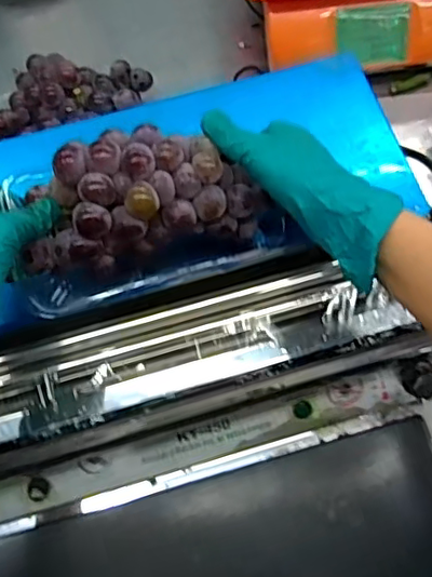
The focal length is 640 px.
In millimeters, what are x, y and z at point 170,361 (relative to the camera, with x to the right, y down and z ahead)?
(-32, 51, 450)

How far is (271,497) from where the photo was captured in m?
0.46

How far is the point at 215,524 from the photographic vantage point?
1.493 feet

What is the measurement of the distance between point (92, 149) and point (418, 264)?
211 millimetres

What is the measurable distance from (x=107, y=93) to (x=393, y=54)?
1.110ft

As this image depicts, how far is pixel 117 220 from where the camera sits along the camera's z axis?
41.4 cm

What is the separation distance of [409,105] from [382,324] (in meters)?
0.42

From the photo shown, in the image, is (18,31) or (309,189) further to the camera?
(18,31)

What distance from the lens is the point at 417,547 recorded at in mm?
442

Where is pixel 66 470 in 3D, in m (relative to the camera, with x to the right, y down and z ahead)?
(-0.107, 0.131, 0.465)

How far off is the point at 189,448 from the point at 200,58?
53.7cm

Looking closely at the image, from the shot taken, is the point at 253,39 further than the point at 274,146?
Yes

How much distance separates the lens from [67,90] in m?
0.70

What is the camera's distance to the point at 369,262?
14.23 inches

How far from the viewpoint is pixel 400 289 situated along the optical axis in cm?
36.7

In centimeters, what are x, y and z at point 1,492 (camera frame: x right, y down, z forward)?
(-15.4, 14.7, 46.9)

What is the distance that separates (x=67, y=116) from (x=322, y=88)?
0.29 metres

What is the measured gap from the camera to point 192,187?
1.378 ft

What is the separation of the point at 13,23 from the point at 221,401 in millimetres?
673

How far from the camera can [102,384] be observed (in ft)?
1.46
